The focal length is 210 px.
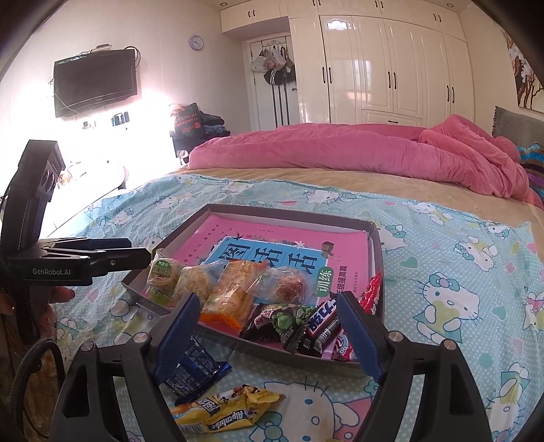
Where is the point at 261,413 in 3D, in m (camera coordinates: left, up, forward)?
(0.006, -0.140, 0.122)

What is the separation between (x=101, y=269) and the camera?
122 millimetres

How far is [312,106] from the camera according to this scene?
2247 mm

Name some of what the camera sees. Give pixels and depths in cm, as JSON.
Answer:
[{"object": "blue packet", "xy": [190, 370], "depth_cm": 14.8}, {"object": "green-pea bag", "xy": [282, 318], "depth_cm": 16.8}, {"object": "yellow packet", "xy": [224, 408], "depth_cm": 12.4}, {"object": "shallow grey tray", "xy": [289, 212], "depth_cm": 34.6}, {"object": "cracker pack", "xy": [231, 294], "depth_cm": 21.0}]

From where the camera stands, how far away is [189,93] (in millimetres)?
1808

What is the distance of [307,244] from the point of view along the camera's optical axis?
12.25 inches

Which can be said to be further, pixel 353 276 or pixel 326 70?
pixel 326 70

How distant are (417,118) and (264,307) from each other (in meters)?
2.785

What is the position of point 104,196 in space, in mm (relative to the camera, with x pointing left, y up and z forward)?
(1095, 277, 1045)

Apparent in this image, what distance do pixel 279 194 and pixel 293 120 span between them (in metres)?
3.071

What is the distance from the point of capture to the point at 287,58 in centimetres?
231.1

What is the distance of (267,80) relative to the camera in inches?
103.76

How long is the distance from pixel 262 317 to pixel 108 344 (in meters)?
0.203

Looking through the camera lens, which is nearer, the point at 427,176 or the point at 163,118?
the point at 427,176

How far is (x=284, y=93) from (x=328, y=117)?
104.5 cm

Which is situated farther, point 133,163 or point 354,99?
point 354,99

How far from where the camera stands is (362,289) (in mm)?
227

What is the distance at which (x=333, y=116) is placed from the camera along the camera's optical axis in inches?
86.23
